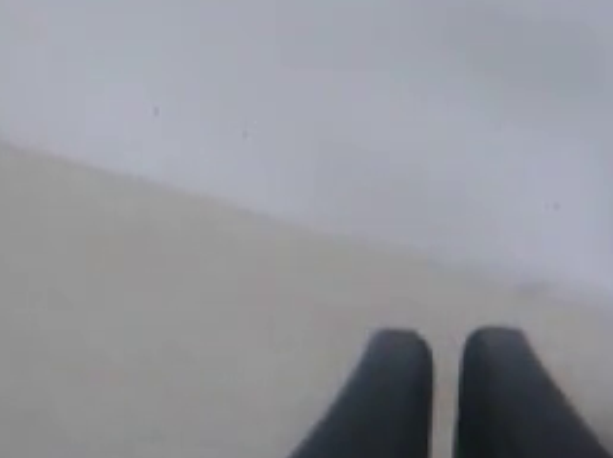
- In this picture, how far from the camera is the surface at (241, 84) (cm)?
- 67.9 centimeters.
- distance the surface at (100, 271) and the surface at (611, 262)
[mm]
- 339 millimeters.
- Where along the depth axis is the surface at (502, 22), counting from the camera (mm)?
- 681 millimeters.
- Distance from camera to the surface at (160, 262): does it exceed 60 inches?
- No.
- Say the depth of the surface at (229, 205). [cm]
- 71.4 centimeters.
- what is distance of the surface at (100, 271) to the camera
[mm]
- 632 millimeters.
